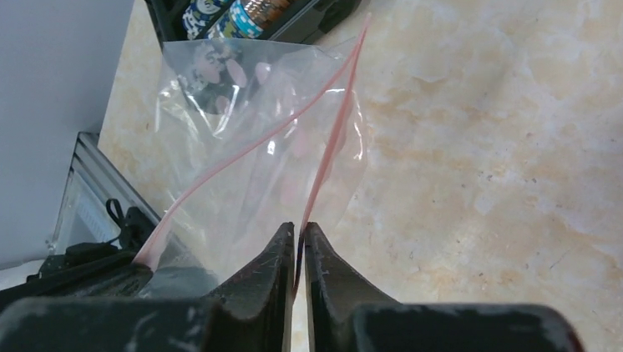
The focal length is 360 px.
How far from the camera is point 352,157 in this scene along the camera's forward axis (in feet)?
1.077

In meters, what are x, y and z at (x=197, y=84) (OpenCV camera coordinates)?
(-0.125, -0.100, 0.396)

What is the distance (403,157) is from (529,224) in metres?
0.103

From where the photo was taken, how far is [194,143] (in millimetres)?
447

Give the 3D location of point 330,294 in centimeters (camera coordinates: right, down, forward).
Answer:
(0.4, 2.5, 7.6)

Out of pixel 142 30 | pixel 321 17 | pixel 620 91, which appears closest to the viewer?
pixel 620 91

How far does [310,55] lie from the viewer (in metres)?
0.342

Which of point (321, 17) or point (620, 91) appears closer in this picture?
point (620, 91)

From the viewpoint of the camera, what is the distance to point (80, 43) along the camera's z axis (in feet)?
1.827

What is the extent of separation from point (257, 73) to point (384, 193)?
16.8 centimetres

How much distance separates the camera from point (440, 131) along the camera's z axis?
0.284 metres

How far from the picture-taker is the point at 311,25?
0.310 meters

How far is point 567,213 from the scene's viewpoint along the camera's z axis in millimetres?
238

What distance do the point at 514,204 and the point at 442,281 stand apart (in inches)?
3.21

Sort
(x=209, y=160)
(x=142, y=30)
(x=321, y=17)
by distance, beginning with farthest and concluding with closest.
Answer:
(x=142, y=30), (x=209, y=160), (x=321, y=17)

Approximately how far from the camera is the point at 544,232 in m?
0.246

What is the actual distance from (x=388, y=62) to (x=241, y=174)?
19.8 centimetres

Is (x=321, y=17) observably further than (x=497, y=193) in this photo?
Yes

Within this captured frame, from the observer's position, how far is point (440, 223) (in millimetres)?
286

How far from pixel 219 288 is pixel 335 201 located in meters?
0.261

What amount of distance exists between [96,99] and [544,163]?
0.662 metres

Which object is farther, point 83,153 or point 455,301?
point 83,153

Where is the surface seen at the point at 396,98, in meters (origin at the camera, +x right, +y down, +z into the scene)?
(0.071, -0.065, 0.304)
